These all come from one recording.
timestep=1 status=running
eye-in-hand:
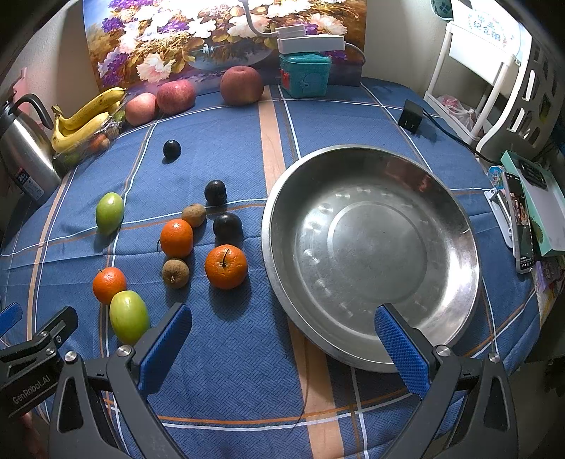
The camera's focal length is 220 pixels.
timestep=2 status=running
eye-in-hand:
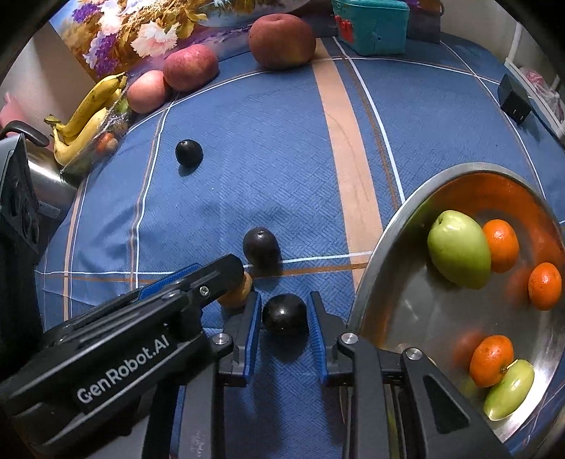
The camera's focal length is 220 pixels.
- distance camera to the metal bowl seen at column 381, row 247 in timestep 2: 10.0 centimetres
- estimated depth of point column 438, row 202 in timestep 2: 10.2 centimetres
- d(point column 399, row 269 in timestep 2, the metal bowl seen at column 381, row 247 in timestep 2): 2.6 centimetres
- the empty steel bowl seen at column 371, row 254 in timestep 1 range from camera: 19.8 centimetres
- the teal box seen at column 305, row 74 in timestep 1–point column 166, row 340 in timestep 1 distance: 40.1 centimetres
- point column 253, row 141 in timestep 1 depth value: 26.8 centimetres
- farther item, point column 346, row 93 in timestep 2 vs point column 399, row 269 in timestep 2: point column 346, row 93 in timestep 2
